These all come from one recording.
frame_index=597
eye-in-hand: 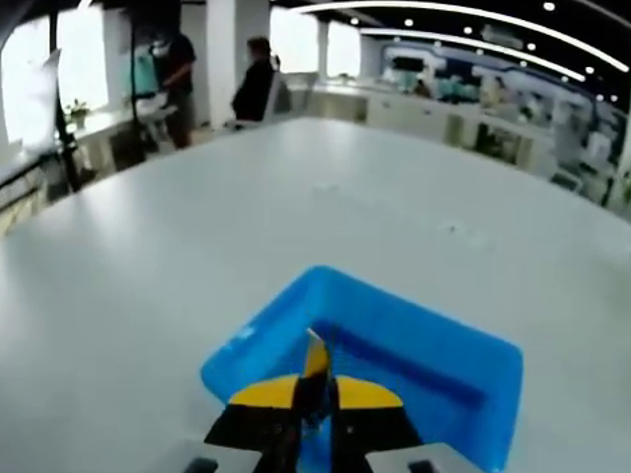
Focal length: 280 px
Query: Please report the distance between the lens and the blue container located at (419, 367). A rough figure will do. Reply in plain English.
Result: The picture puts the blue container located at (419, 367) at a depth of 0.19 m.
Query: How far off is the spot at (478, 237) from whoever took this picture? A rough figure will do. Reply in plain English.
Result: The depth at the spot at (478, 237) is 0.35 m.
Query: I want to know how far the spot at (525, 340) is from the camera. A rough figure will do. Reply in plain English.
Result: Looking through the camera, the spot at (525, 340) is about 0.20 m away.
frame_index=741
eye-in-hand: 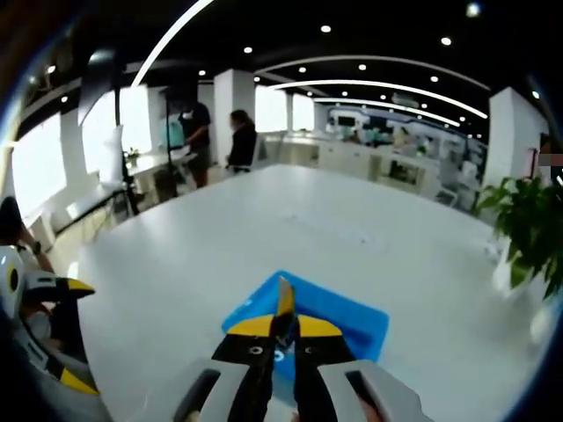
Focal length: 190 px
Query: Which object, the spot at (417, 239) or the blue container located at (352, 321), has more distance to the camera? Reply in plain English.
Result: Out of the spot at (417, 239) and the blue container located at (352, 321), the one further from the camera is the spot at (417, 239).
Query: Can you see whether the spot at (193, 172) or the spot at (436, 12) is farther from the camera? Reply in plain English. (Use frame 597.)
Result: Looking at the spot at (193, 172) and the spot at (436, 12), the one further back is the spot at (436, 12).
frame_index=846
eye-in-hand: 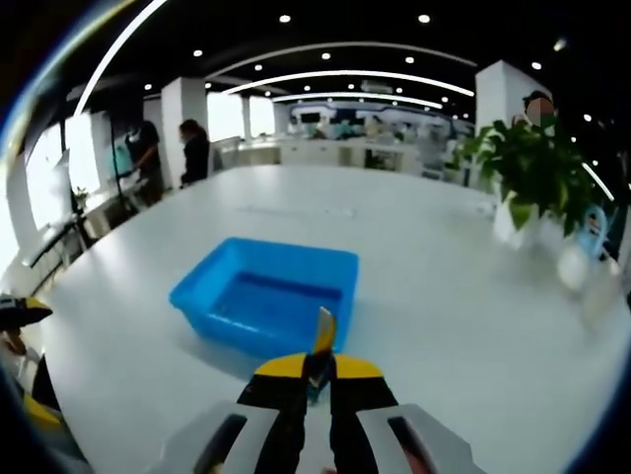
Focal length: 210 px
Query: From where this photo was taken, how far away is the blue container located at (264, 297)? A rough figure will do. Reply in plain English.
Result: From where the picture was taken, the blue container located at (264, 297) is about 0.24 m away.
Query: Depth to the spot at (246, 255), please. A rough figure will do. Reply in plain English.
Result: The spot at (246, 255) lies at roughly 0.26 m from the camera.
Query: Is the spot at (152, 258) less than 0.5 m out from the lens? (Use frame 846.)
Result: yes
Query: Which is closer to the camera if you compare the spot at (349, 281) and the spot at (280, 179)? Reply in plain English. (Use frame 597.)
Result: Comparing the spot at (349, 281) and the spot at (280, 179), the smaller distance from the camera belongs to the spot at (349, 281).
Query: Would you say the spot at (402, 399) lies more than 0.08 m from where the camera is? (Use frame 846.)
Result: yes
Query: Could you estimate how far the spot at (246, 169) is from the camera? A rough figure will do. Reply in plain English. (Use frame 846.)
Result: The distance between the lens and the spot at (246, 169) is 0.96 m.
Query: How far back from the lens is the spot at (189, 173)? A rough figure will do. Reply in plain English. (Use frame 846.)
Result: The spot at (189, 173) has a depth from the camera of 1.43 m.
